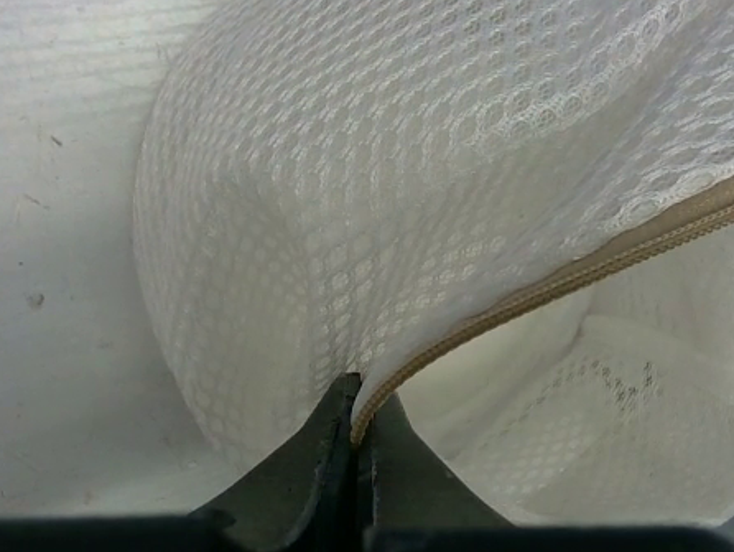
### How far from the camera would you say the surface at [15, 257] is? No need to be exact.
16 centimeters.

### Which lies at a shorter distance from the camera: the surface at [417, 162] or the surface at [60, 468]?
Closer: the surface at [417, 162]

### What's the distance to the surface at [326, 376] from the camera position? No need to be exact.
Approximately 16 centimeters.

### Does the gap between the lens and the surface at [412, 247] exceed 30 centimeters? Write 1 for yes and 0 for no.
0

### depth of the surface at [548, 272]
No need to be exact.
11 centimeters from the camera.

### What's the distance from my viewpoint to the surface at [7, 280]? No need to be exact.
16 centimeters.

### Tell me how far it is between the surface at [326, 376] and the surface at [15, 257]. No need to be exact.
Estimated: 8 centimeters.

